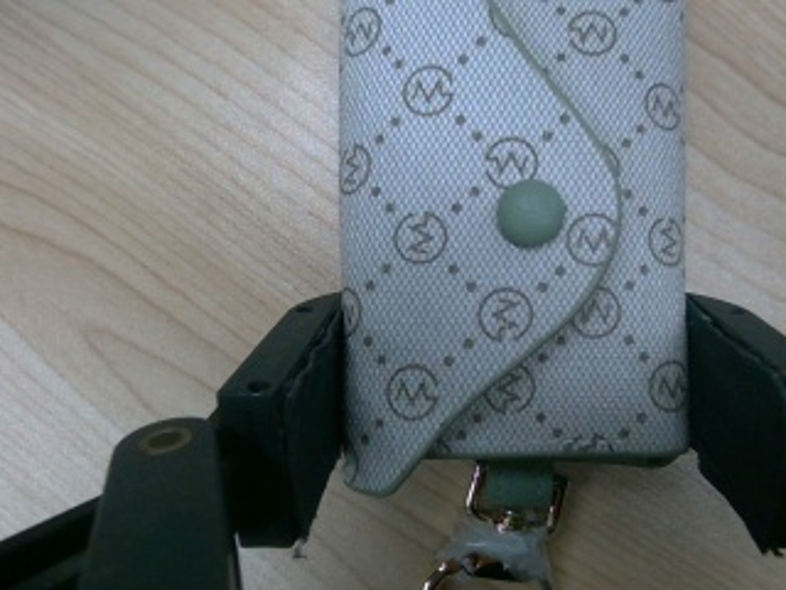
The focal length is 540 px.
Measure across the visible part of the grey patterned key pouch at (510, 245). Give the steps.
Physical span ≈ 5.1 cm
Opposite edges: (343, 247), (682, 244)
Apparent span = √((682 - 343)² + (247 - 244)²) = 339 px
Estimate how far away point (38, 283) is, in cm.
11.2
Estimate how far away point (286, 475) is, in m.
0.07
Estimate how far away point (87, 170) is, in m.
0.11
